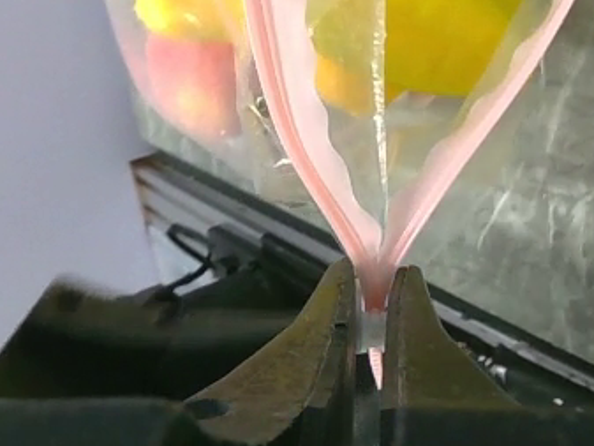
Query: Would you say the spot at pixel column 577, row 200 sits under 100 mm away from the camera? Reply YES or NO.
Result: NO
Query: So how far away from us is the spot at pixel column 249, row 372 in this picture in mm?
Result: The camera is 91 mm from the spot at pixel column 249, row 372.
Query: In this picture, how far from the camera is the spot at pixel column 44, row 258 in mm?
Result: Roughly 710 mm from the viewpoint.
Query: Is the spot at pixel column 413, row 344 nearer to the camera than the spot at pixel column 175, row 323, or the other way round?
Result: The spot at pixel column 413, row 344 is in front.
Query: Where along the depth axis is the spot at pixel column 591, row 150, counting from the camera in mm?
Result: Close to 220 mm.
